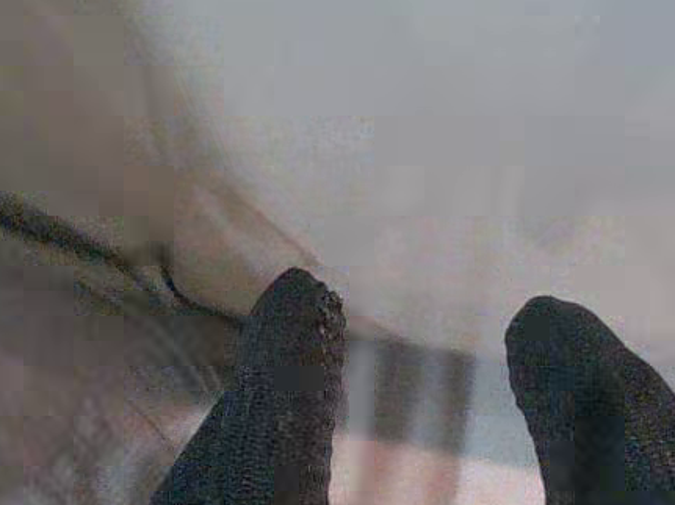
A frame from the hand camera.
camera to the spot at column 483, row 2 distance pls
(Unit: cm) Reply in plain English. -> Roughly 18.4 cm.
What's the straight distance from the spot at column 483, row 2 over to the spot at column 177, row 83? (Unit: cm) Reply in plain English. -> Around 13.8 cm.
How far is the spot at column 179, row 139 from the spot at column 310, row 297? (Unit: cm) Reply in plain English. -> Just about 24.4 cm.
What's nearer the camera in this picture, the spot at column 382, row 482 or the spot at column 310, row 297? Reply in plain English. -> Going with the spot at column 310, row 297.
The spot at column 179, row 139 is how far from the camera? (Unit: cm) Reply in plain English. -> The depth is 31.5 cm.
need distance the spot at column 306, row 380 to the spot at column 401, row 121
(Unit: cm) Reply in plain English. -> Roughly 19.4 cm in a straight line.
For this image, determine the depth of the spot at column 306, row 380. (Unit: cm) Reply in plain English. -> Roughly 7.5 cm from the viewpoint.
